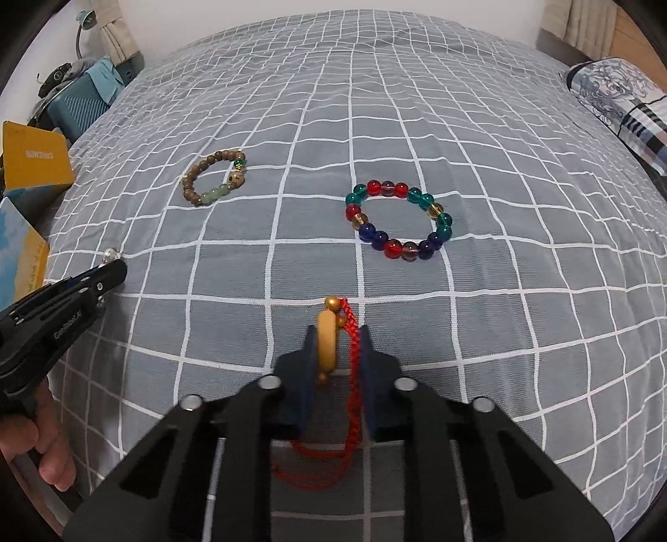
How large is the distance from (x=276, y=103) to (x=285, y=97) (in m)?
0.020

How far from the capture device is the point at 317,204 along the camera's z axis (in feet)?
0.524

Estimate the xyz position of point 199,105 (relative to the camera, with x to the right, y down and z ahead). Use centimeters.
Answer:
(-23.3, -27.4, 31.1)

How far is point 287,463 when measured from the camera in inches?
3.52

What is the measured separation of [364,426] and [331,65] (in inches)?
20.44

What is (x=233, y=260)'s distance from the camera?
14.1 cm

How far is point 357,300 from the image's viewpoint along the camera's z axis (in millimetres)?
128

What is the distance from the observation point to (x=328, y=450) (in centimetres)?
9.3

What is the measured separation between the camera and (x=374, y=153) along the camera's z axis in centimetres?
18.6

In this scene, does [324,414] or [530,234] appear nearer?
[324,414]

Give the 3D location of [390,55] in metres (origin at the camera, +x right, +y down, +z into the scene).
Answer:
(0.108, -0.469, 0.404)

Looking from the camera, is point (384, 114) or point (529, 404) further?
point (384, 114)

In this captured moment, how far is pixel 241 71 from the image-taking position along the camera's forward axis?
0.404 m

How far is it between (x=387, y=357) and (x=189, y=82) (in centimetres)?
72.5

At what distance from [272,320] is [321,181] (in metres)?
0.101

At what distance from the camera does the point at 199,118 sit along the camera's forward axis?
0.273 metres

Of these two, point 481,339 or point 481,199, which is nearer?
point 481,339

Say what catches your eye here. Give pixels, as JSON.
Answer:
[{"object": "multicoloured glass bead bracelet", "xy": [398, 221]}, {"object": "yellow ring charm", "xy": [327, 346]}, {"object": "teal suitcase", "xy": [79, 109]}, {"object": "brown wooden bead bracelet", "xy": [215, 184]}]
